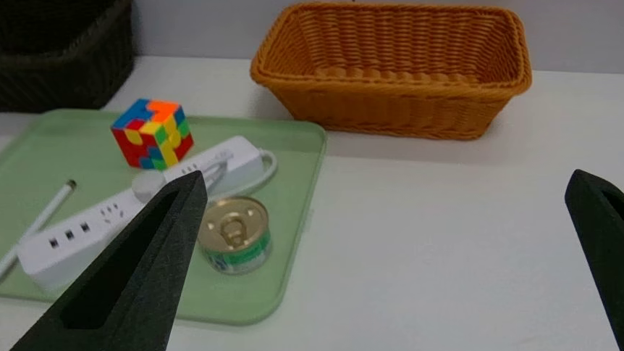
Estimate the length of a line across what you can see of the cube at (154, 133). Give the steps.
Real size ≈ 7.7 cm
Edge pixels: (120, 150), (185, 118)
Size in pixels = √((185 − 120)² + (150 − 118)²) = 72 px
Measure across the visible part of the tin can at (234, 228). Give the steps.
Real size ≈ 6.9 cm
Edge pixels: (234, 197), (234, 273)
Size in pixels = 273 − 197 = 76 px
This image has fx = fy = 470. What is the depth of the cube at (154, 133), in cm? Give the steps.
Distance from the camera = focal length × real size ÷ size in pixels = 470 × 7.7 ÷ 72 = 50.3 cm
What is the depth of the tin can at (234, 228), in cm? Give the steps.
Distance from the camera = focal length × real size ÷ size in pixels = 470 × 6.9 ÷ 76 = 42.7 cm
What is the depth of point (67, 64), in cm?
52.6
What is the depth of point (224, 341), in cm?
38.0
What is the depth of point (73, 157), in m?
0.551
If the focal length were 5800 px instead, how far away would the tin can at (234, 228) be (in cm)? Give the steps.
Distance from the camera = focal length × real size ÷ size in pixels = 5800 × 6.9 ÷ 76 = 526.6 cm
